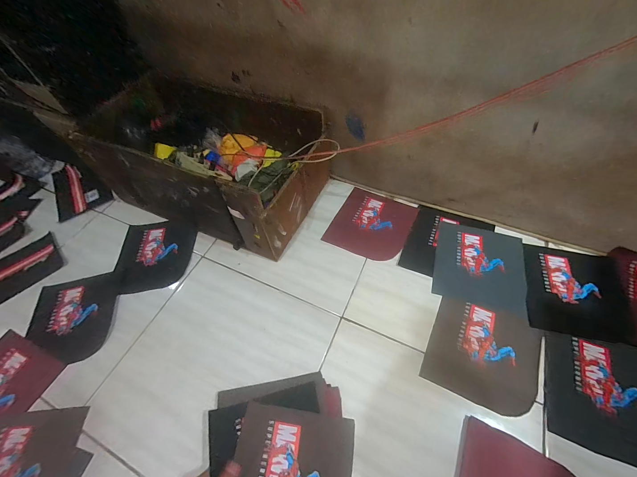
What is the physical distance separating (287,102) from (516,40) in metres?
0.489

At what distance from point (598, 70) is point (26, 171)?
149.6cm

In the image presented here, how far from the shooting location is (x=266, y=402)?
514 millimetres

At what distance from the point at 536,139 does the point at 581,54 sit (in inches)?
5.48

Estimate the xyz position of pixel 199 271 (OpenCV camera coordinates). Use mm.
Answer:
(-301, 84, 676)

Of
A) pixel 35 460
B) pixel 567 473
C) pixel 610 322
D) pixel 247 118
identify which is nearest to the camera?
pixel 567 473

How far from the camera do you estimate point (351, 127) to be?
679 mm

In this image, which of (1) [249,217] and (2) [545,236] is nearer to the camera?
(1) [249,217]

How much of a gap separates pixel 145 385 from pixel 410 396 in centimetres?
53.4

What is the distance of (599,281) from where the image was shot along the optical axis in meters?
0.613

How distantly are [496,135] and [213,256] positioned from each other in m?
0.719

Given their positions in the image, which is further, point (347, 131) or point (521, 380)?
point (347, 131)

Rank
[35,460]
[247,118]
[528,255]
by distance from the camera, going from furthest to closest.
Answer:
[247,118] → [528,255] → [35,460]

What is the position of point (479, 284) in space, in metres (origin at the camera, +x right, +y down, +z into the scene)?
(0.380, 0.109, 0.630)

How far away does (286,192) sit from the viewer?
605mm

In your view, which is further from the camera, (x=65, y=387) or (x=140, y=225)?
(x=140, y=225)

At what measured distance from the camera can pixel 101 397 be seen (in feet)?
1.799

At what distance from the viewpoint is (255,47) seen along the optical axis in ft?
2.161

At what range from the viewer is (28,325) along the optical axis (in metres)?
0.645

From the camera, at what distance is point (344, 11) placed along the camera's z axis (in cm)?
51.6

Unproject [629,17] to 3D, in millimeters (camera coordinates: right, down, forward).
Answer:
(437, -312, 376)

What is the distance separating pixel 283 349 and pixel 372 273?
0.890 ft

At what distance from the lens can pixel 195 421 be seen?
1.685ft
